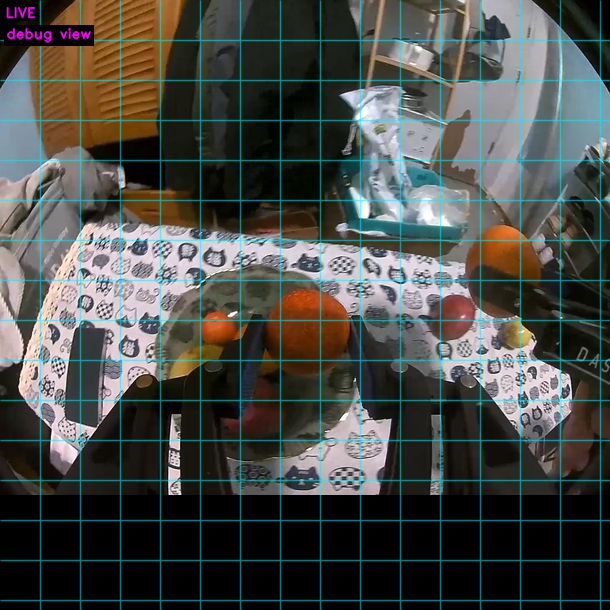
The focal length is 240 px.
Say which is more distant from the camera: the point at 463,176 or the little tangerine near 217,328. point at 463,176
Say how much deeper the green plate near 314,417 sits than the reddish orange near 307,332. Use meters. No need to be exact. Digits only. 0.13
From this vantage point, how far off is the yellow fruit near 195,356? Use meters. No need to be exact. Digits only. 0.22
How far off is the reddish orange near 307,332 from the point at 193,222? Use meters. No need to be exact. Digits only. 0.80
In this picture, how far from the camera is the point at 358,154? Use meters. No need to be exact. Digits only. 0.67
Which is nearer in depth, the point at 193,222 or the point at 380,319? point at 380,319
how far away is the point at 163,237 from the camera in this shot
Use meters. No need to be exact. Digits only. 0.37
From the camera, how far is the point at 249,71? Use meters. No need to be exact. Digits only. 0.36
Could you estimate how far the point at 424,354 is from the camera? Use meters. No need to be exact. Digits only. 0.30
